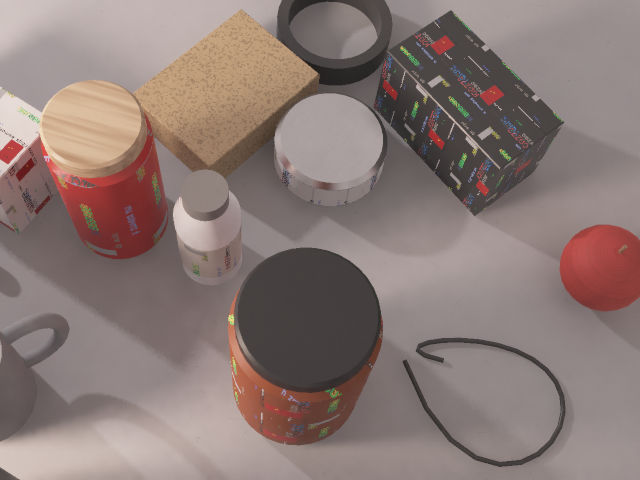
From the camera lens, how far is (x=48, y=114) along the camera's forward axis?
52.6 cm

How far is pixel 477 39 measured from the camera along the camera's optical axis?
0.648 m

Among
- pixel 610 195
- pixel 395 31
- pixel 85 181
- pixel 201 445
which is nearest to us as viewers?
pixel 85 181

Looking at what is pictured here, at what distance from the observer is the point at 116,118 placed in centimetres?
52.8

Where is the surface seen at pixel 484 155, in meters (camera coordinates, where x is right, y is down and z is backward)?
(0.115, -0.059, -0.611)

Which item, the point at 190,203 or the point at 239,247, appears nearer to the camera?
the point at 190,203

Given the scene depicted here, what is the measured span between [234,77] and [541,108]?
9.01 inches

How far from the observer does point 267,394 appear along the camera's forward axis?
482 millimetres

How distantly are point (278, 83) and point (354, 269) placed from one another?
23.1cm

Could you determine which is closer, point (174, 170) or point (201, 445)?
point (201, 445)

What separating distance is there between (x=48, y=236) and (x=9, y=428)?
0.475ft

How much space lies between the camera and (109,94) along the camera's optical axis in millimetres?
534

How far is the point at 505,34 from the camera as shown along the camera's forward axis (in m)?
0.747

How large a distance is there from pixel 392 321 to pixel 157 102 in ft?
0.780

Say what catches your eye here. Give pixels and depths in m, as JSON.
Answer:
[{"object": "box", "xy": [225, 95], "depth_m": 0.660}]

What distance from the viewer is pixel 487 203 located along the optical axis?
668 mm

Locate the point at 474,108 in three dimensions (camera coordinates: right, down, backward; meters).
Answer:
(0.110, -0.093, -0.623)

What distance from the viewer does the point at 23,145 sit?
0.588 metres
